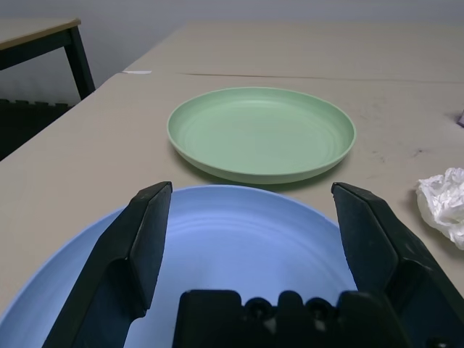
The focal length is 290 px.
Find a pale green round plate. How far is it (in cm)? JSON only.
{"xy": [250, 134], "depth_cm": 31.7}
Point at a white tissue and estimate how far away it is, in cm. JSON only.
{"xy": [440, 192], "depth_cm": 21.1}
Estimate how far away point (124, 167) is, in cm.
27.7
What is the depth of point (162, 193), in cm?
11.3
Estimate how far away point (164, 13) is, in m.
1.27
